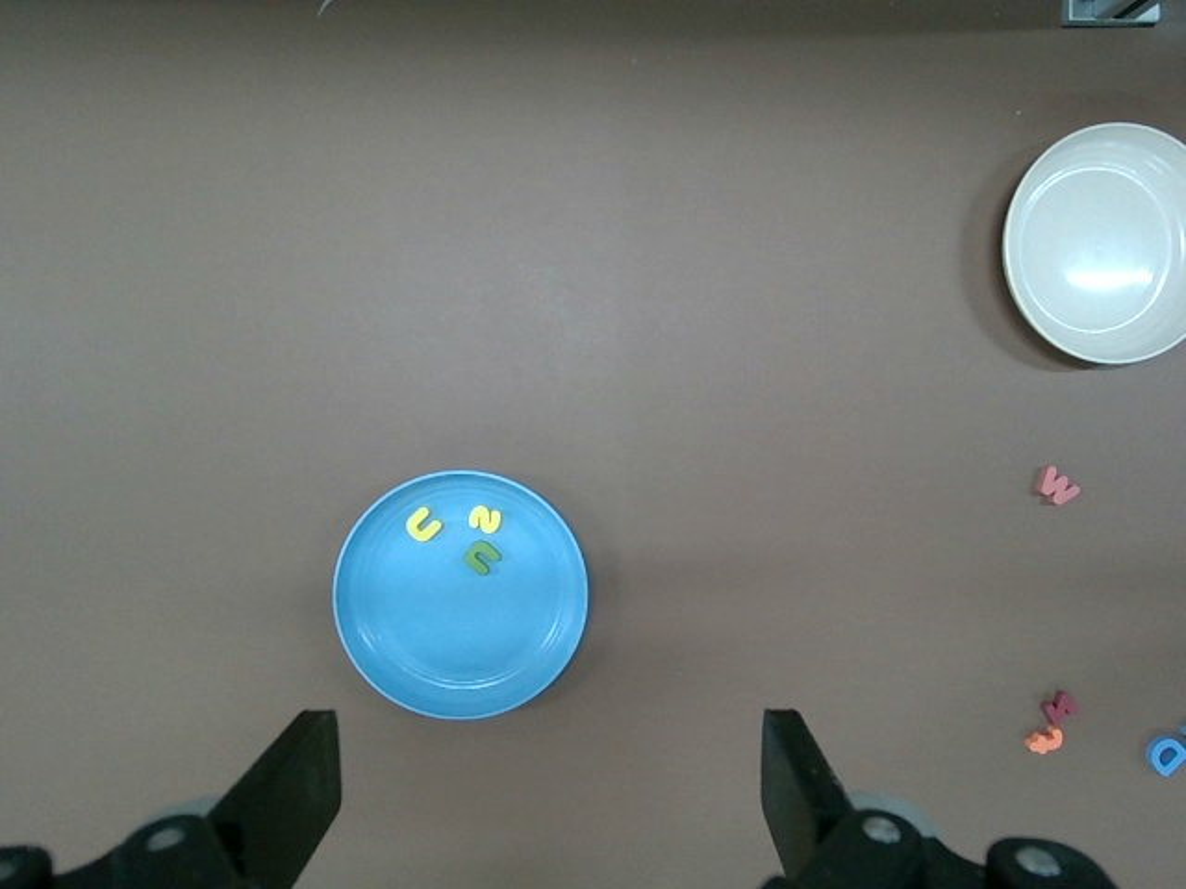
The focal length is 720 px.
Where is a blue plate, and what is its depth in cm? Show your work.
Location: (458, 578)
Opposite edges: (334, 594), (586, 594)
Size in pixels = 586 - 334 = 252 px
Real size ≈ 19.7 cm
Depth = focal length × real size / size in pixels = 720 × 19.7 / 252 = 56.3 cm
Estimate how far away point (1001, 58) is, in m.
0.60
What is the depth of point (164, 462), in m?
0.56
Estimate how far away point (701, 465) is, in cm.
59.6
